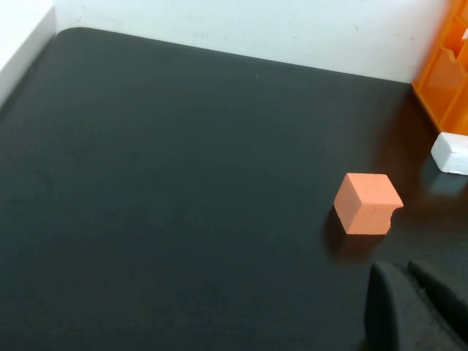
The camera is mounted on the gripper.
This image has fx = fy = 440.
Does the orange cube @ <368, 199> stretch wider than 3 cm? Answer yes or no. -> yes
